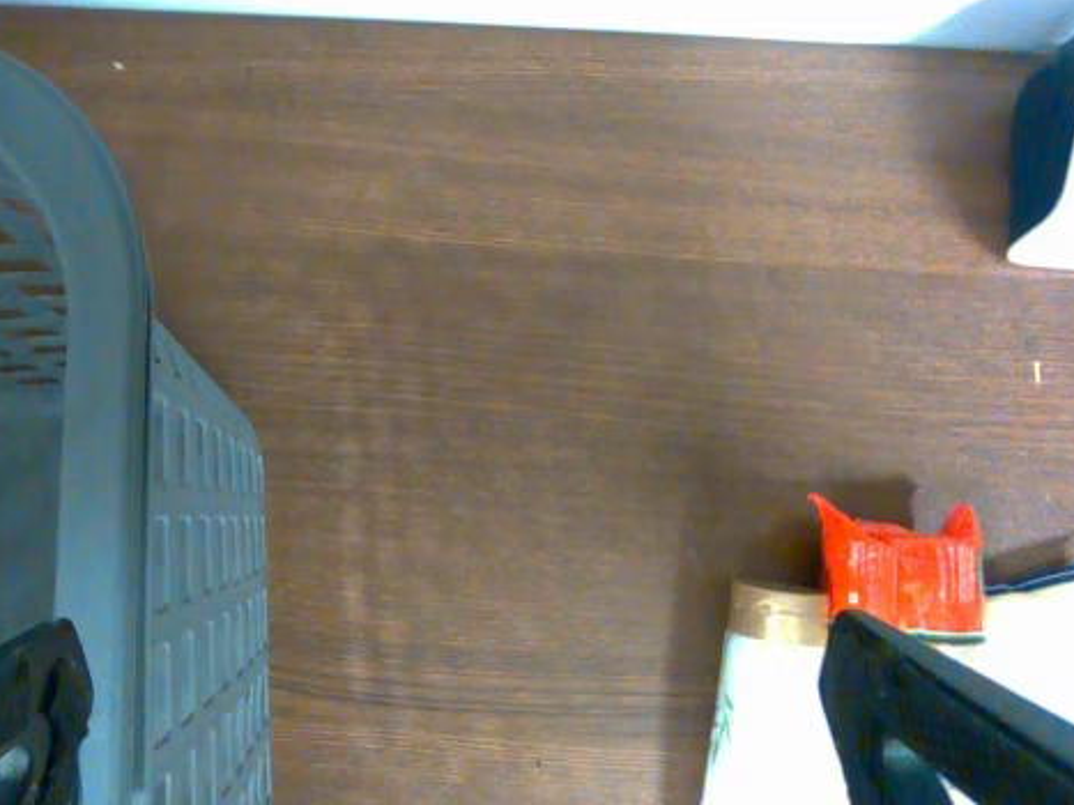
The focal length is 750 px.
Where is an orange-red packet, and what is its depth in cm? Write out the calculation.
Location: (900, 573)
Edges: (825, 562), (981, 572)
Size in pixels = sqrt((981 - 825)^2 + (572 - 562)^2) = 156 px
True size: about 7.6 cm
Distance = focal length * true size / size in pixels = 750 * 7.6 / 156 = 36.5 cm
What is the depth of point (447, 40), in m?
0.479
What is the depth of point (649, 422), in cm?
43.5
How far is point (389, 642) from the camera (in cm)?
41.7
